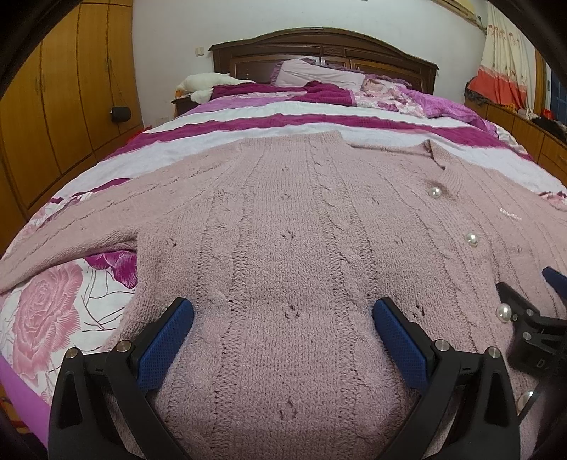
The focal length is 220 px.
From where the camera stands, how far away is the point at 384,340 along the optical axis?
7.9 cm

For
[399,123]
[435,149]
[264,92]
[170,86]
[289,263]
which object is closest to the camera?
[289,263]

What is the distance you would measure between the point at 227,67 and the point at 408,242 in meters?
2.05

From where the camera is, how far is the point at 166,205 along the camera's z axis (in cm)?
14.7

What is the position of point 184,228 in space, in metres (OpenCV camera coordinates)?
(-0.063, -0.006, 0.127)

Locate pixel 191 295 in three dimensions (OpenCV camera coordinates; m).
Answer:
(-0.045, 0.028, 0.097)

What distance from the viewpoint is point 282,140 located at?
24.9 cm

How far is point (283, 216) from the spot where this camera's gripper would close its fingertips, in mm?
49

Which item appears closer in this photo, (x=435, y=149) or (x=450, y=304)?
(x=450, y=304)

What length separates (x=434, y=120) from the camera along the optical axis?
531mm

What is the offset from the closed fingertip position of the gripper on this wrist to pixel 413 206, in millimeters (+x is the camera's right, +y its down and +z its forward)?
(101, -60, 16)

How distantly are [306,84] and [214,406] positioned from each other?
5.570ft

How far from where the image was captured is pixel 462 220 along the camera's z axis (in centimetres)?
13.7

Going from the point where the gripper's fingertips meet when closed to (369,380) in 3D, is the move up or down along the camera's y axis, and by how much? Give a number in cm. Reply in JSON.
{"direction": "down", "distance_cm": 2.1}

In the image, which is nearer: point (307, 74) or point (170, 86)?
point (307, 74)

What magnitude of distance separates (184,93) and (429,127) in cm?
184.2

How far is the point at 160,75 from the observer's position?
4.724ft

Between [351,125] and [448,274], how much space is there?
1.277 feet

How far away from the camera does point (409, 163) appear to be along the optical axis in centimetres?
22.7

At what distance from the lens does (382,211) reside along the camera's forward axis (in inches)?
5.52

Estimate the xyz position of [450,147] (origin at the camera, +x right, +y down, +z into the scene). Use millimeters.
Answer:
(337, -184, 316)

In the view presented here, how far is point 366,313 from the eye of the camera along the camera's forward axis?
91 millimetres

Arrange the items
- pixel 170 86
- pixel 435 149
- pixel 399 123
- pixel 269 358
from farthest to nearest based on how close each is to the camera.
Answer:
pixel 170 86
pixel 399 123
pixel 435 149
pixel 269 358

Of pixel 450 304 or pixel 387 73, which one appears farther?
pixel 387 73

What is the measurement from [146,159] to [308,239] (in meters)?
0.30

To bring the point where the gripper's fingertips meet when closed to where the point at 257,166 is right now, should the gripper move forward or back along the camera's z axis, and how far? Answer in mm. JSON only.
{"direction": "forward", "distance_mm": 62}

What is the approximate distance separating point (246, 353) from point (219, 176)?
14.8 cm
